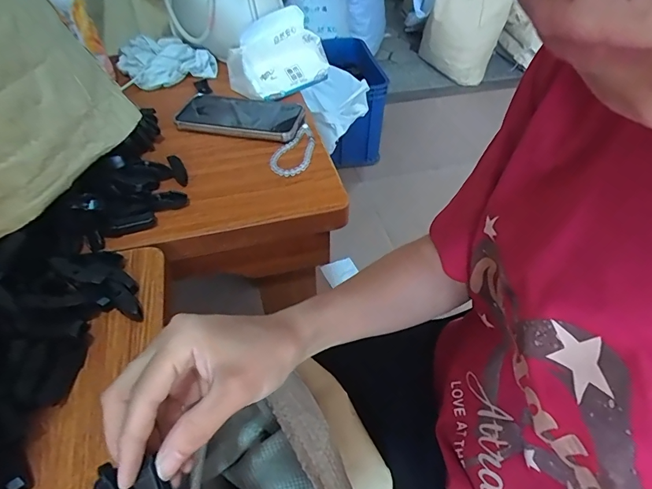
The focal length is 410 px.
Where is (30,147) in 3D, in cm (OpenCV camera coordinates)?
(-26.0, -8.5, 36.1)

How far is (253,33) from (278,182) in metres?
0.241

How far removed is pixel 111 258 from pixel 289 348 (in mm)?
229

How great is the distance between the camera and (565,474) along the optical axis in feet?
0.800

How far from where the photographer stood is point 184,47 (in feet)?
2.138

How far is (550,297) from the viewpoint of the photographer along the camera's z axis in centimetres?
20.7

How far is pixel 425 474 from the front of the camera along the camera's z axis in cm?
37.8

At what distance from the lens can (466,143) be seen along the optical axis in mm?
1719

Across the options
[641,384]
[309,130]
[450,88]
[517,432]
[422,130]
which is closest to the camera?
[641,384]

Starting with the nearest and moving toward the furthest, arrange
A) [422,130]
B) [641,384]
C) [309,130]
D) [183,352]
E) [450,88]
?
[641,384]
[183,352]
[309,130]
[422,130]
[450,88]

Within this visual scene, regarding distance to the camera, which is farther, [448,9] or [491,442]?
[448,9]

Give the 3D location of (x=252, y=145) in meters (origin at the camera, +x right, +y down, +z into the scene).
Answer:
(-0.097, -0.130, 0.537)

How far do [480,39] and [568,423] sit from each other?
188.1 centimetres

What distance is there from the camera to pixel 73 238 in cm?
40.1

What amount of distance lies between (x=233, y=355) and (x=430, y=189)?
147.6 cm

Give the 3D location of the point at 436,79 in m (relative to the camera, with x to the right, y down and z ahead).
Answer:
(0.508, -0.761, 1.887)

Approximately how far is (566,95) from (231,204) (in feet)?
1.105

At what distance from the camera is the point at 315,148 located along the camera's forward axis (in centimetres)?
52.1

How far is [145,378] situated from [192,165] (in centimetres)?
33.7

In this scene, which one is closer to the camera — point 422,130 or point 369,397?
point 369,397

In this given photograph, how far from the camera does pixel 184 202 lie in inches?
17.66

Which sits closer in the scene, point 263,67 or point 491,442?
point 491,442

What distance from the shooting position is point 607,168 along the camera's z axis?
0.609ft
